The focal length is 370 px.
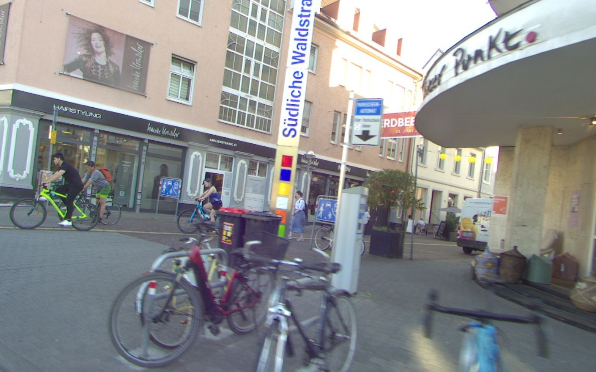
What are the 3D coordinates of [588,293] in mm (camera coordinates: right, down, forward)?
(4581, 1638, 6002)

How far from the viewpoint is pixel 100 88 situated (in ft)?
46.8

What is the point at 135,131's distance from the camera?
49.4 feet

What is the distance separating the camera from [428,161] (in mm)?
29104

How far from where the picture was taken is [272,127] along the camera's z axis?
19.6 meters

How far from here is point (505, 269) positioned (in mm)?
7899

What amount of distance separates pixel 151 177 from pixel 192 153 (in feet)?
6.75

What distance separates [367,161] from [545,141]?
16.3 m

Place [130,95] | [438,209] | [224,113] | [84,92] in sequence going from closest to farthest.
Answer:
[84,92]
[130,95]
[224,113]
[438,209]

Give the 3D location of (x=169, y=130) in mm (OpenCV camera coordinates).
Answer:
(-5486, -2285, 15926)

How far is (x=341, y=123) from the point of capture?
896 inches

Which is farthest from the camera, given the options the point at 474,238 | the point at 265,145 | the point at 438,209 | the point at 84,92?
the point at 438,209

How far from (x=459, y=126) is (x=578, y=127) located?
7.70 feet

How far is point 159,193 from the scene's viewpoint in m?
16.2

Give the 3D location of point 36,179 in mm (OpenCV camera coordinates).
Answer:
(-9470, -237, 13304)

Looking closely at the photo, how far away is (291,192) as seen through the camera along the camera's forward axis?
841 cm

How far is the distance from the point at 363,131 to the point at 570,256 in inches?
251

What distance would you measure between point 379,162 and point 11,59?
20.0m

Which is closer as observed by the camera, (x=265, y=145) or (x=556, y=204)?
(x=556, y=204)

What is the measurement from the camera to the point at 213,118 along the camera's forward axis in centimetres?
1735

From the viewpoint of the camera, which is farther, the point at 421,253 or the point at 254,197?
the point at 254,197

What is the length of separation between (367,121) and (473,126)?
453cm

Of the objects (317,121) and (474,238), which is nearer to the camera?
(474,238)
